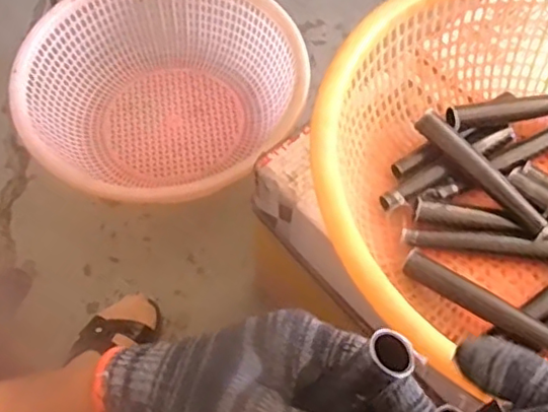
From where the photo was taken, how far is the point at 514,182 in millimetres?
542

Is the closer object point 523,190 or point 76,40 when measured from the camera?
point 523,190

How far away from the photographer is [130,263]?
863mm

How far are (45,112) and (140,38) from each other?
220mm

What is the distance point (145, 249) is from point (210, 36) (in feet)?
1.240

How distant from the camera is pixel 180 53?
40.84 inches

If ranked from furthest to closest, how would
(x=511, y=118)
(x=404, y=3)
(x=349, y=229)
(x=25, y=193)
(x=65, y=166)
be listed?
1. (x=25, y=193)
2. (x=65, y=166)
3. (x=511, y=118)
4. (x=404, y=3)
5. (x=349, y=229)

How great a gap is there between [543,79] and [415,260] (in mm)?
251

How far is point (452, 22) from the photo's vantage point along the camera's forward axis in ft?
1.860

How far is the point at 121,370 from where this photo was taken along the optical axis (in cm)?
26.8

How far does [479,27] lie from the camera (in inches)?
22.99

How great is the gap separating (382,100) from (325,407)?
0.380m

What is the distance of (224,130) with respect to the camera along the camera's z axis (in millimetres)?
966

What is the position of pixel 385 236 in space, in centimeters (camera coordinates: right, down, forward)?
(10.0, 2.8, 54.7)

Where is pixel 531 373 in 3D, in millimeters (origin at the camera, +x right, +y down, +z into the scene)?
(90, 59, 214)

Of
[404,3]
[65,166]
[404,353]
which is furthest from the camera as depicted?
[65,166]

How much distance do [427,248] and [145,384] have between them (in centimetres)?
34.1

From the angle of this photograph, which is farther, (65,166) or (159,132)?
(159,132)

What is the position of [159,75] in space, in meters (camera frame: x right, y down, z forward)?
(-0.187, -0.213, 1.010)

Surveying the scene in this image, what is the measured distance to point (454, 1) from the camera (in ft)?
1.806

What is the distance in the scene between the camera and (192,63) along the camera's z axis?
3.421ft

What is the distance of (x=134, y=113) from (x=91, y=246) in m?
0.233

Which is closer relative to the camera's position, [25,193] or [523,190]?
[523,190]
